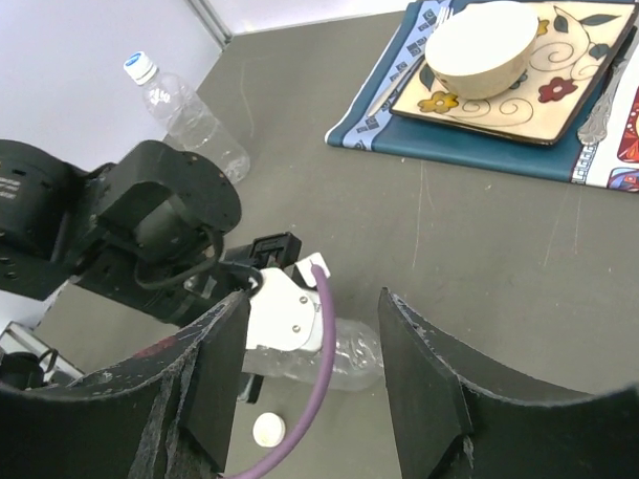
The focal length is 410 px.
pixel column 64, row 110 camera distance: 72.7 centimeters
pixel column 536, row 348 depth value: 33.9 centimeters
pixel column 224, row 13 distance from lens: 89.9 centimeters
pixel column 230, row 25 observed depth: 92.2 centimeters
